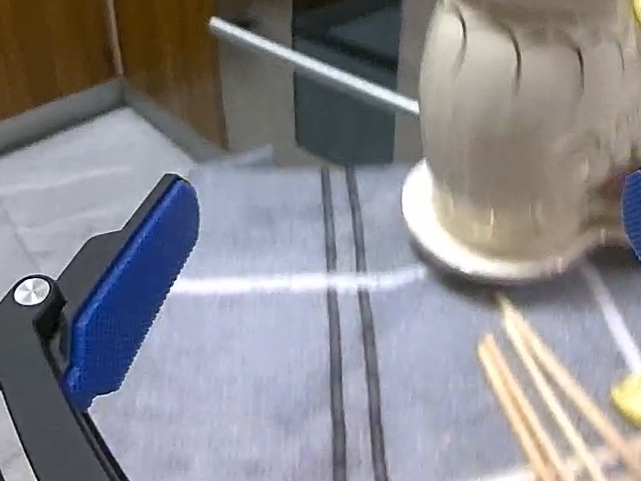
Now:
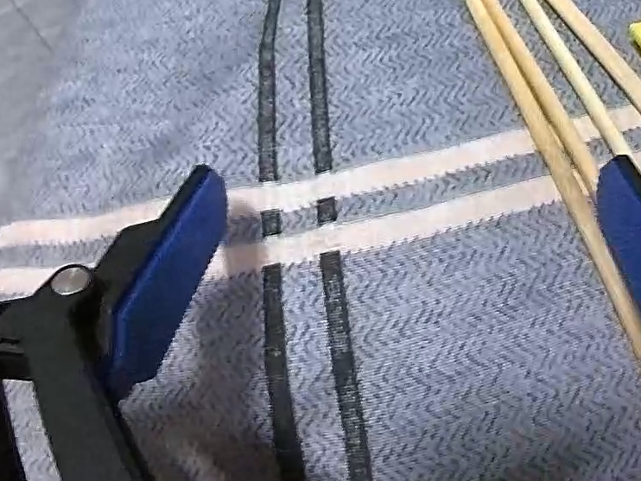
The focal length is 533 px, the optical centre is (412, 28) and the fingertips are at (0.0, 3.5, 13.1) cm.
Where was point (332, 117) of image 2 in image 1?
[387, 457]
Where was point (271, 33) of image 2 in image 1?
[339, 394]
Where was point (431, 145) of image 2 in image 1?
[462, 479]
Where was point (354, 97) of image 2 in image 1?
[404, 443]
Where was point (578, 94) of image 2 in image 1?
[568, 441]
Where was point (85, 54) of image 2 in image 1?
[166, 374]
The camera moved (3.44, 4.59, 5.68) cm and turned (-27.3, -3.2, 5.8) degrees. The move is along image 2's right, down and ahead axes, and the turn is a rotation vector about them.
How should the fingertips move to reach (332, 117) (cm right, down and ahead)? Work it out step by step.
Same point in image 1: (387, 457)
Lens distortion: large, but it mostly cancels out here
Without the rotation = (387, 457) rotated by (27.3, 3.2, -5.8) degrees = (443, 136)
Shift in x = 443 - 332 = 111 px
Pixels from centre = 443 - 412 = 31 px
Depth = (focal length · move right - pixels from centre · move ahead) / shift = (533 · 3.44 - 31 · 5.68) / 111 = (1833.52 - 176.08) / 111 = 1657.44 / 111 = 14.9 cm
Right of the camera = (x - centre x) · depth / focal length = (332 - 412) · 14.9 / 533 = -2.2 cm
Down from the camera = (y - centre y) · depth / focal length = (117 - 28) · 14.9 / 533 = 2.5 cm
From the fingertips = (right, down, depth) - fingertips = (-2.2, 2.5, 14.9) - (0.0, 3.5, 13.1) = (-2.2, -1.0, 1.8) cm
Between the fingers? no
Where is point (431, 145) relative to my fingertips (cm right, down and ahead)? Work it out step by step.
Same point in image 1: (462, 479)
Lens distortion: too large to triangulate
Estimated depth ≈ 13.4 cm
Right of the camera = (x - centre x) · depth / focal length = (431 - 412) · 13.4 / 533 = 0.5 cm
Down from the camera = (y - centre y) · depth / focal length = (145 - 28) · 13.4 / 533 = 2.9 cm
From the fingertips = (right, down, depth) - fingertips = (0.5, 2.9, 13.4) - (0.0, 3.5, 13.1) = (0.5, -0.6, 0.3) cm
Between the fingers? yes
